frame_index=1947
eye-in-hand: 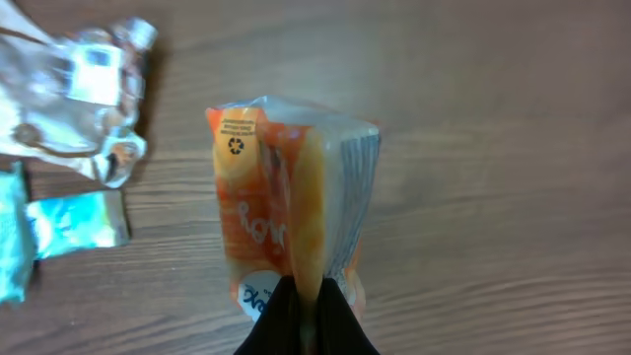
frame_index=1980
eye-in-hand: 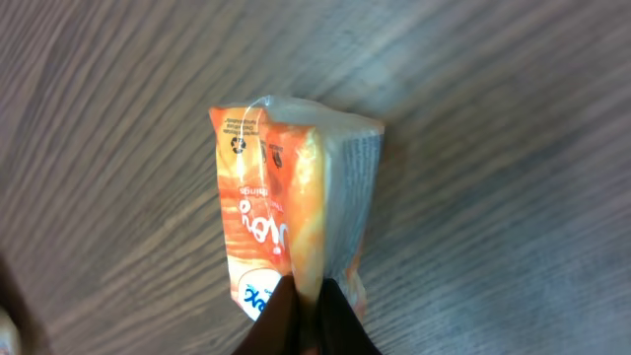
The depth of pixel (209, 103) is 16 cm.
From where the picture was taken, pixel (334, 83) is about 14 cm away.
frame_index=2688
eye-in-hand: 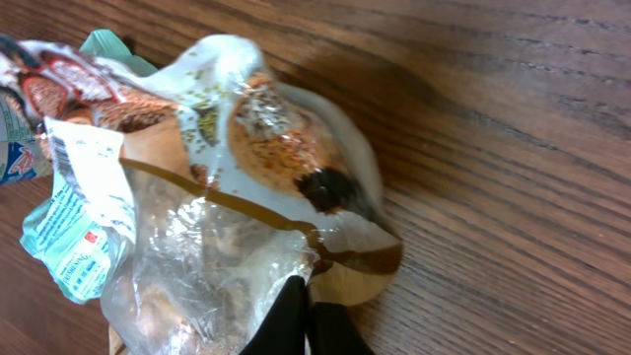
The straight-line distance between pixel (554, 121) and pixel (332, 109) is 7 cm.
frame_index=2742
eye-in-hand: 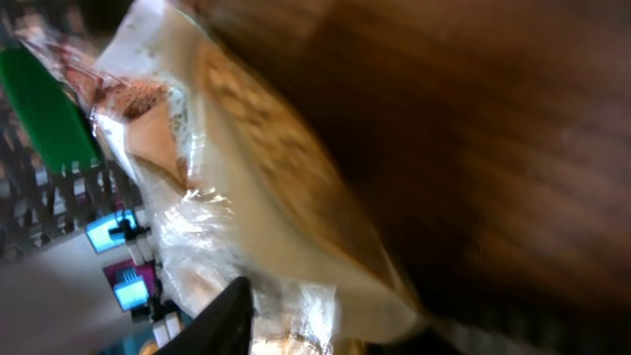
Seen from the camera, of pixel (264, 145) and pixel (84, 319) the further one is pixel (84, 319).
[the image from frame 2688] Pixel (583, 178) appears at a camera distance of 10 cm.
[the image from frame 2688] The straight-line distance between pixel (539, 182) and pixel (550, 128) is 2 cm.
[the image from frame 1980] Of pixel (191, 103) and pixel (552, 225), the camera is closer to pixel (552, 225).
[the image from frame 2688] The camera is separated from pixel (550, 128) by 10 cm.
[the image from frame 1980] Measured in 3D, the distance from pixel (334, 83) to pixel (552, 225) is 10 cm.
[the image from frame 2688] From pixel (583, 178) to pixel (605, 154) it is 1 cm.
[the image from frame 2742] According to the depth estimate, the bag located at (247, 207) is 7 cm from the camera.
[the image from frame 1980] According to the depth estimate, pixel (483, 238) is 13 cm from the camera.
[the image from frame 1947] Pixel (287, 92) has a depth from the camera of 31 cm.
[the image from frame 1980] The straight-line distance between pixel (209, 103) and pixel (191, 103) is 1 cm.
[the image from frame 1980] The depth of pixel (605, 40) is 11 cm.
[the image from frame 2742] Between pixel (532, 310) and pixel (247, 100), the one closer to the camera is pixel (532, 310).
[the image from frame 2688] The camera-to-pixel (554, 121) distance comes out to 10 cm.
